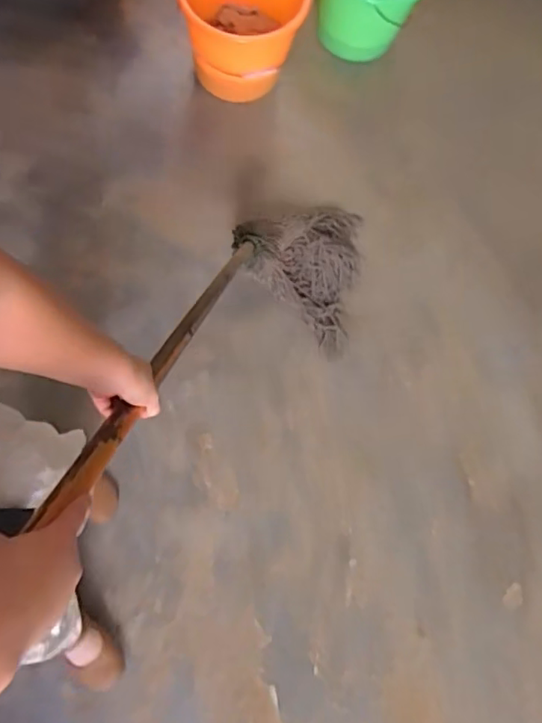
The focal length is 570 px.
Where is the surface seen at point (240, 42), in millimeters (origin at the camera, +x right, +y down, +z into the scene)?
(-74, -779, 1246)

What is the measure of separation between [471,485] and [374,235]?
65.0cm

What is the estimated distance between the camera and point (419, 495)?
4.628 feet

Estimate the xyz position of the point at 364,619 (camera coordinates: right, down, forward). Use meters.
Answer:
(0.190, 0.517, 1.332)

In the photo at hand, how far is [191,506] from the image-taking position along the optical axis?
133.7 cm

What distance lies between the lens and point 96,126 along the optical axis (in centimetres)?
146.3

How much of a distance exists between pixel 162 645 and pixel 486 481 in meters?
0.80

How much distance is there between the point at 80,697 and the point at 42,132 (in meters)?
1.34

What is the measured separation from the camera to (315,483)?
4.551ft

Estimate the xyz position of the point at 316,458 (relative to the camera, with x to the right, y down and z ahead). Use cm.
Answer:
(10.1, 20.5, 139.8)

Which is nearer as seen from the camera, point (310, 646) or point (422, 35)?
point (310, 646)

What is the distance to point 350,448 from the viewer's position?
141.8 cm

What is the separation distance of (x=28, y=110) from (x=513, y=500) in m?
1.62

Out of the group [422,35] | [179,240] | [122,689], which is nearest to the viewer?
[122,689]

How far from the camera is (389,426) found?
143.3 cm

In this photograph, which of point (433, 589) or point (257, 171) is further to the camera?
point (257, 171)

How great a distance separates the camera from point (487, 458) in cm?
143.8

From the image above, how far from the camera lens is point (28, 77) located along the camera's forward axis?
1.53m

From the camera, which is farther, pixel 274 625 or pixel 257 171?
pixel 257 171

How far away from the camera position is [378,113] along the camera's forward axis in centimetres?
156.5

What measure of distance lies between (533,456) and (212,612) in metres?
0.81

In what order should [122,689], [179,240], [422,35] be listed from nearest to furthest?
[122,689], [179,240], [422,35]

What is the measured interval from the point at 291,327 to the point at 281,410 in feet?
0.66
